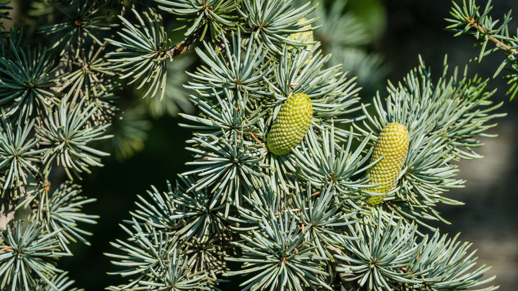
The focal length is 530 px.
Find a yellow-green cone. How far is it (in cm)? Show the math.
Location: (388, 162)
Opposite edges: (374, 204), (398, 123)
Apparent span = √((398 - 374)² + (204 - 123)²) = 84 px
Real span ≈ 3.5 cm
Depth = focal length · real span / apparent span = 530 · 3.5 / 84 = 22.1 cm
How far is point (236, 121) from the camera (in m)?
0.207
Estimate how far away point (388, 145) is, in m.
0.218
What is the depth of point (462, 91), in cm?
25.7
